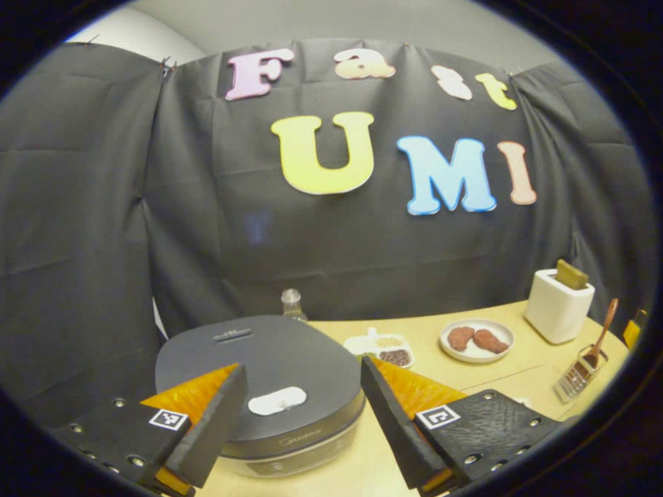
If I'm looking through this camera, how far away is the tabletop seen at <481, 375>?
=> 377 millimetres
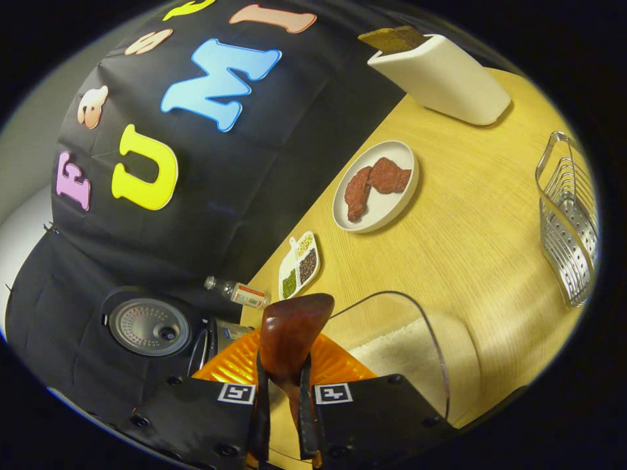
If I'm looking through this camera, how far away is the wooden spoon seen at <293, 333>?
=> 75 millimetres
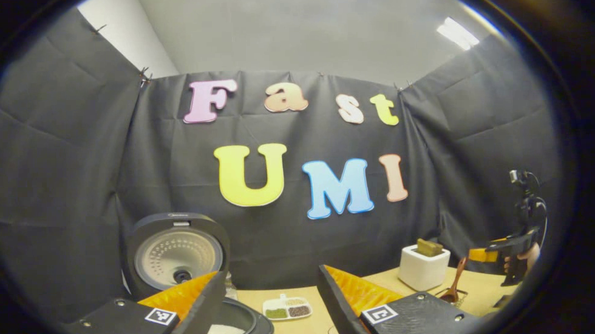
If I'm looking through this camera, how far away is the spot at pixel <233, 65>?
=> 2293 millimetres
